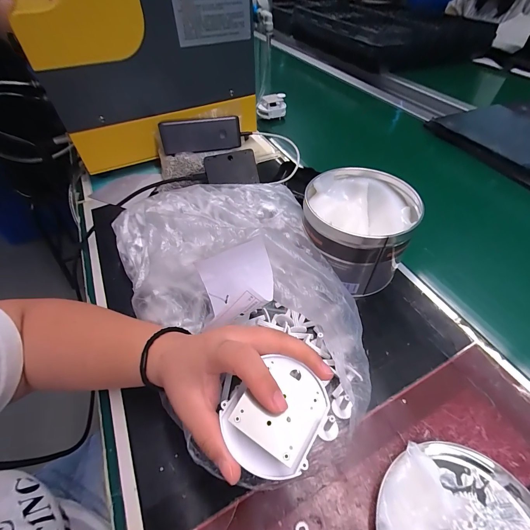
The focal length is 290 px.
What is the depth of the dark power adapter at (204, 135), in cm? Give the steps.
Edge pixels: (160, 139), (240, 131)
Real size ≈ 13.2 cm
Apparent size = √((240 - 160)² + (139 - 131)²) = 80 px
Distance = focal length · real size / apparent size = 290 · 13.2 / 80 = 47.9 cm
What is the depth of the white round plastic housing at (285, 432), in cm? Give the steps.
Edge pixels: (307, 367), (242, 468)
Real size ≈ 7.5 cm
Apparent size = √((307 - 242)² + (468 - 367)²) = 120 px
Distance = focal length · real size / apparent size = 290 · 7.5 / 120 = 18.1 cm
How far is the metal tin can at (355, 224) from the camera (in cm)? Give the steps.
Edge pixels: (361, 167), (361, 297)
Real size ≈ 16.2 cm
Apparent size = 297 - 167 = 130 px
Distance = focal length · real size / apparent size = 290 · 16.2 / 130 = 36.1 cm
